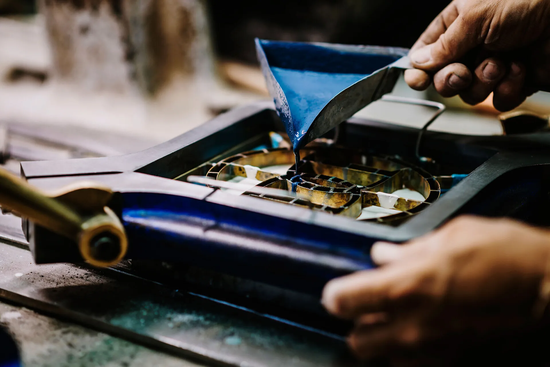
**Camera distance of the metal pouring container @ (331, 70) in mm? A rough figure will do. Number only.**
700

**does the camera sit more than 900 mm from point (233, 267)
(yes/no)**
No

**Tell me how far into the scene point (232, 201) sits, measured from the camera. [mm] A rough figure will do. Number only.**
524

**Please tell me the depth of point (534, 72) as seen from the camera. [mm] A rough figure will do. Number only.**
652

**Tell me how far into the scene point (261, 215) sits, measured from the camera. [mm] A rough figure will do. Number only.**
513

